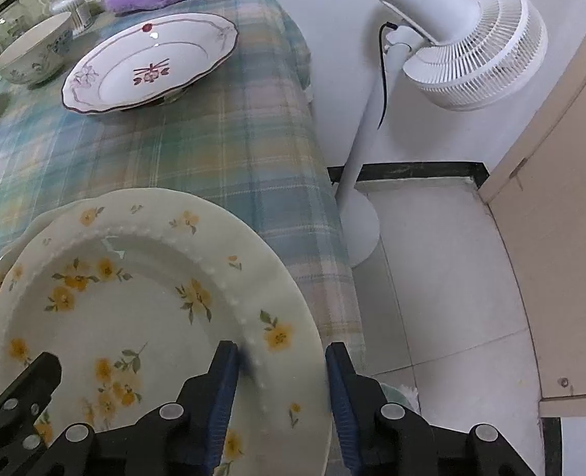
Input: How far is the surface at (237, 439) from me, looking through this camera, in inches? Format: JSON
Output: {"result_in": 4.1}
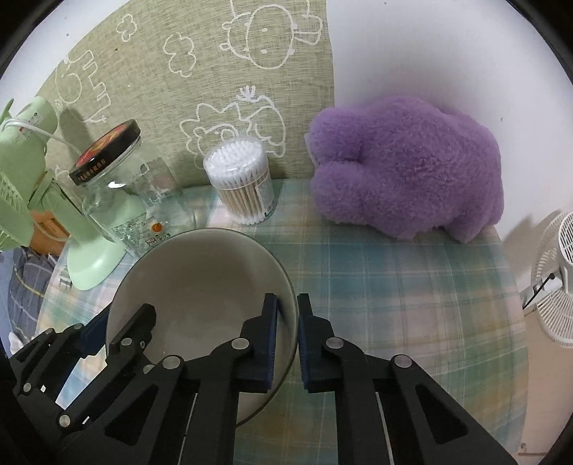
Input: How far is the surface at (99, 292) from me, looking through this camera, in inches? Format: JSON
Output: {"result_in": 8.0}
